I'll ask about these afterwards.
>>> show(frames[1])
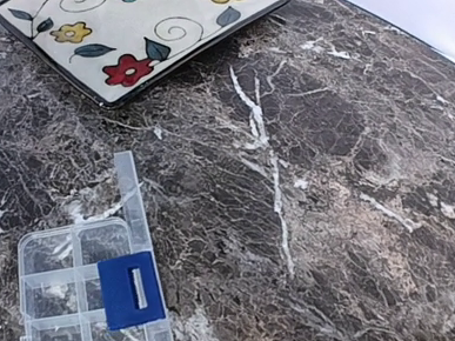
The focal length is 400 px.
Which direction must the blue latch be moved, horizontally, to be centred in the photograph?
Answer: right
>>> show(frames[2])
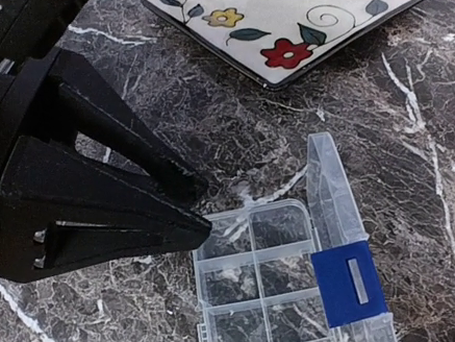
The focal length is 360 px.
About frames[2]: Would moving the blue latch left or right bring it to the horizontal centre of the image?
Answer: left
